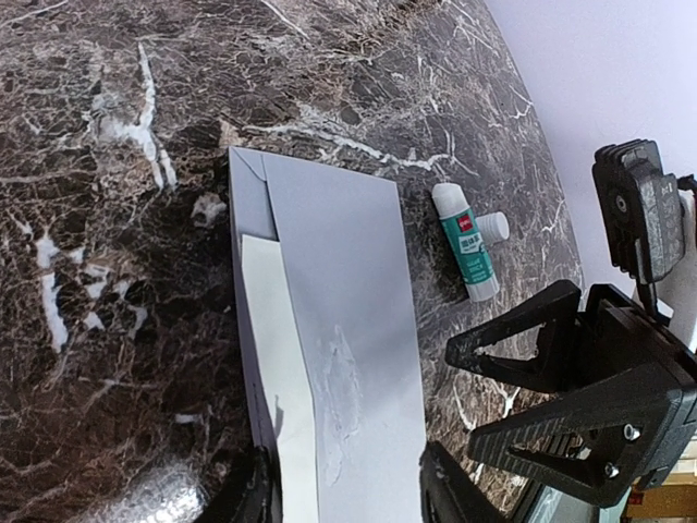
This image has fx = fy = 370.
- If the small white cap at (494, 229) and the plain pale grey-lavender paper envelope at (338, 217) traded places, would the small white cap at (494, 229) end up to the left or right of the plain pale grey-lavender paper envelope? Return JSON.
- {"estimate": "left"}
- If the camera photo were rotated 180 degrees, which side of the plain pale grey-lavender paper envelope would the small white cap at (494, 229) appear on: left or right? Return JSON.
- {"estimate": "left"}
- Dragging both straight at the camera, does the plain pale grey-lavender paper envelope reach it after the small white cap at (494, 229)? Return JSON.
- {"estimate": "no"}
